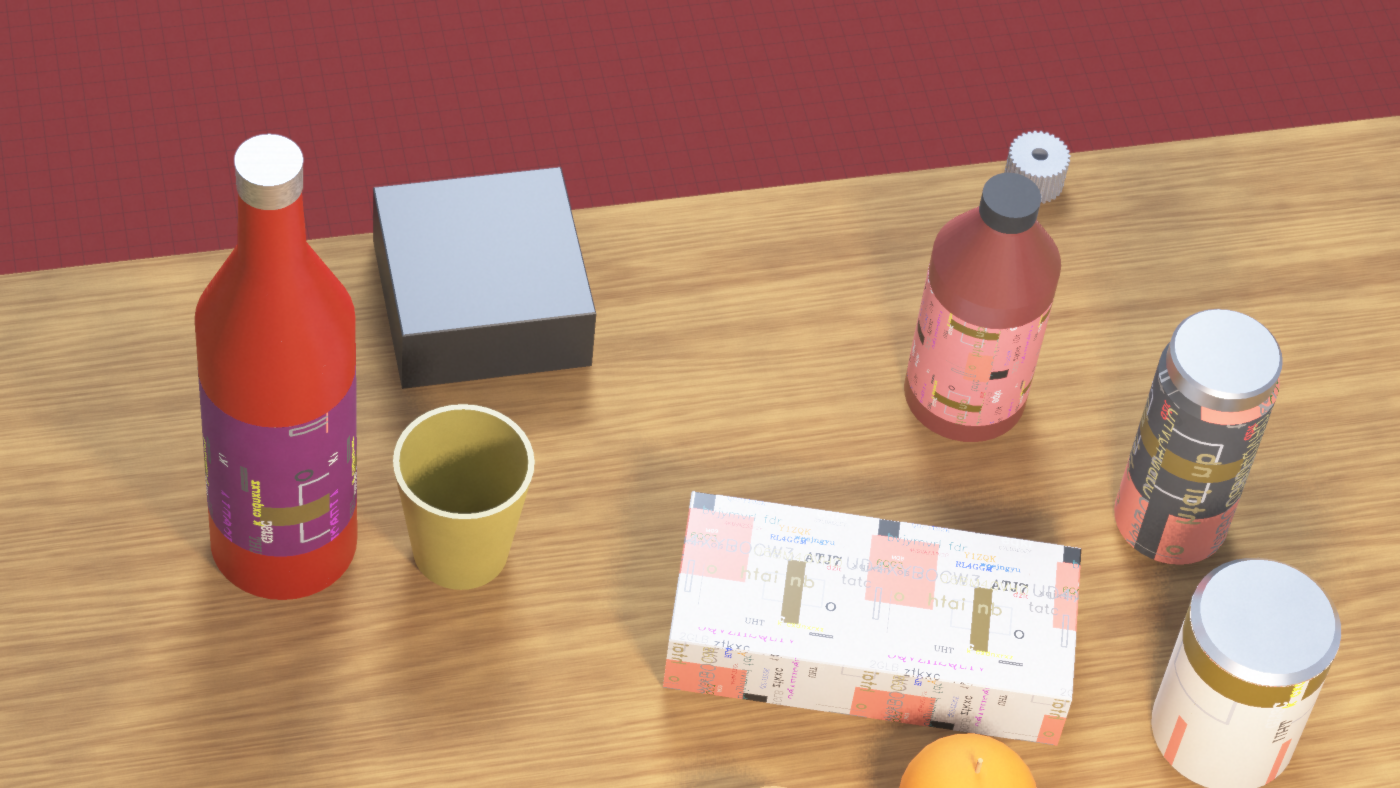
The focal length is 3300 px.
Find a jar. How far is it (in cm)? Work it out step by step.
Pixel: (1198, 436)
Opposite edges: (1142, 416), (1254, 456)
Size in pixels = √((1254 - 1142)² + (456 - 416)²) = 119 px
Real size ≈ 6.0 cm
Depth = focal length × real size / size in pixels = 3300 × 6.0 / 119 = 166.4 cm
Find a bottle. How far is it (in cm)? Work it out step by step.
Pixel: (983, 315)
Opposite edges: (923, 293), (1047, 320)
Size in pixels = √((1047 - 923)² + (320 - 293)²) = 127 px
Real size ≈ 6.6 cm
Depth = focal length × real size / size in pixels = 3300 × 6.6 / 127 = 171.5 cm
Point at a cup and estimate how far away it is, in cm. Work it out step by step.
Pixel: (462, 480)
Opposite edges: (428, 578), (480, 406)
Size in pixels = √((480 - 428)² + (578 - 406)²) = 180 px
Real size ≈ 9.4 cm
Depth = focal length × real size / size in pixels = 3300 × 9.4 / 180 = 172.3 cm
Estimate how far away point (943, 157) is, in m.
3.04
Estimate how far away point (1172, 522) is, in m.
1.72
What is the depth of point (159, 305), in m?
1.80
